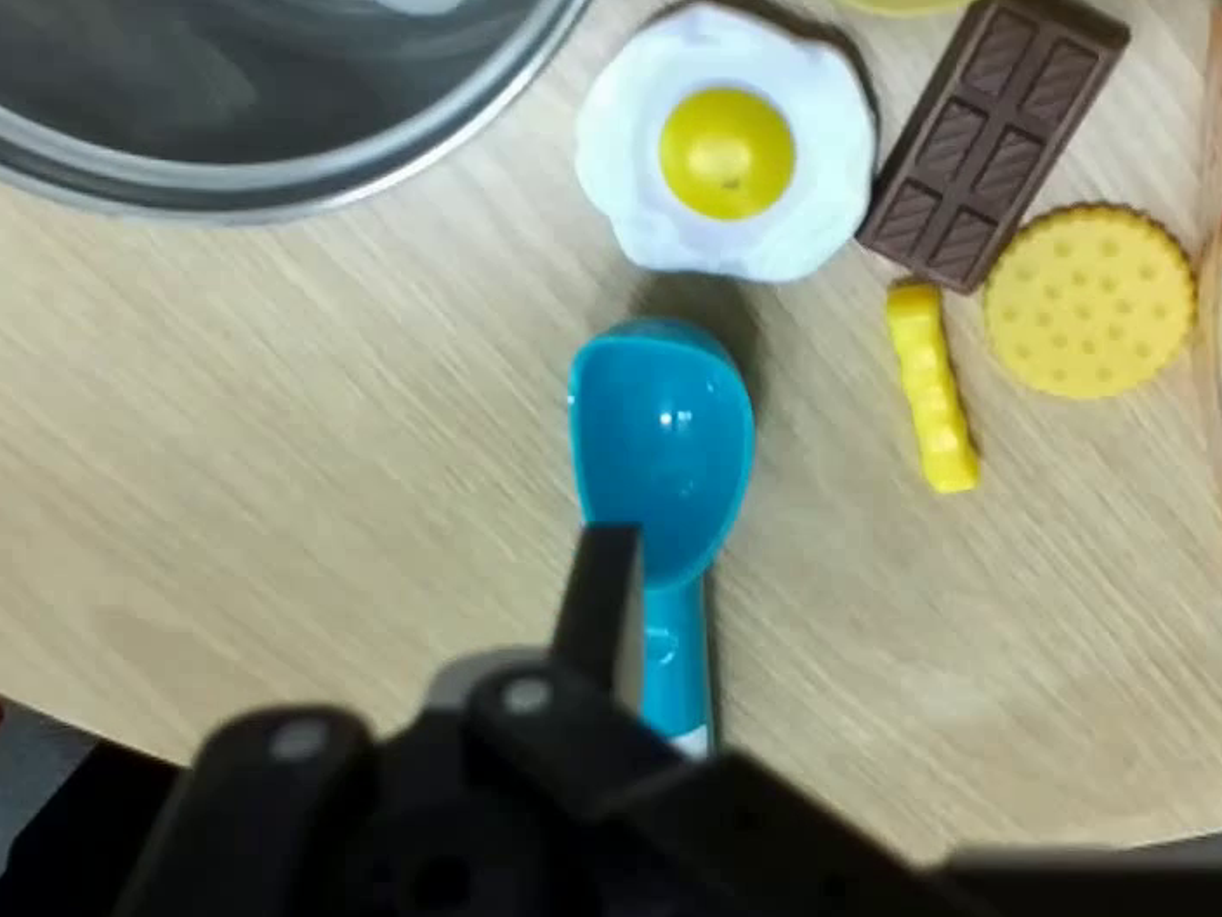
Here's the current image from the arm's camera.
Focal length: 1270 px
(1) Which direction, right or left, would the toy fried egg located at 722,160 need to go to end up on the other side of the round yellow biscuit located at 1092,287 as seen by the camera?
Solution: Right
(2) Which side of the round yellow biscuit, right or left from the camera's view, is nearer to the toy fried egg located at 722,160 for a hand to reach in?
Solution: Left
